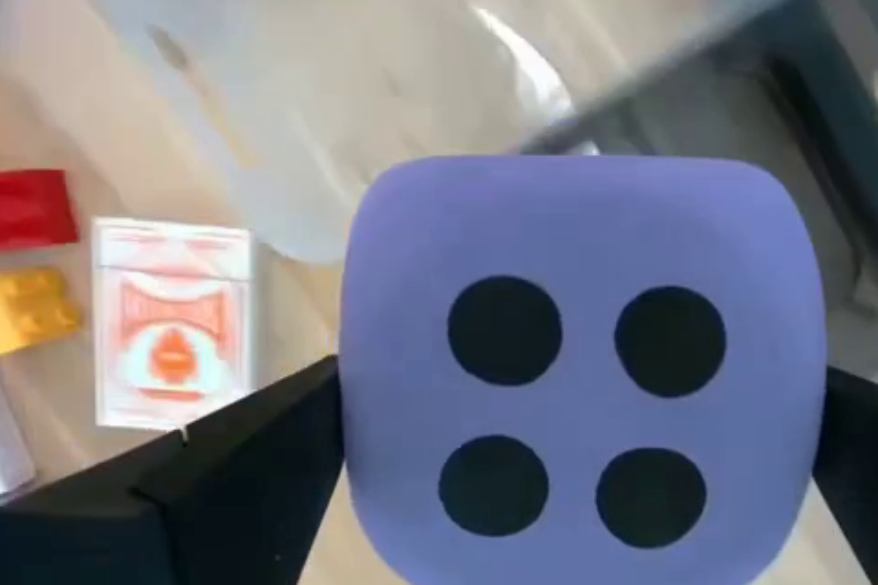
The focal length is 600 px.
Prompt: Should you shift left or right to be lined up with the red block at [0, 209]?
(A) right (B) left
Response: B

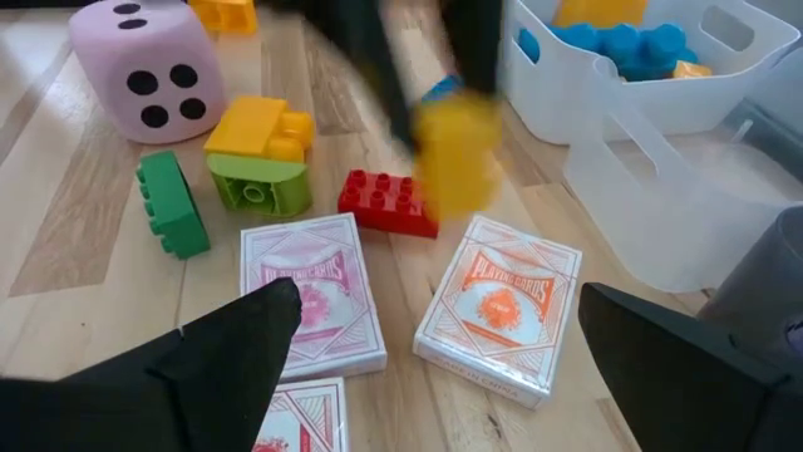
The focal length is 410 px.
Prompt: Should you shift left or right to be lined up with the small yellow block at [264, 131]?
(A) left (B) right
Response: A

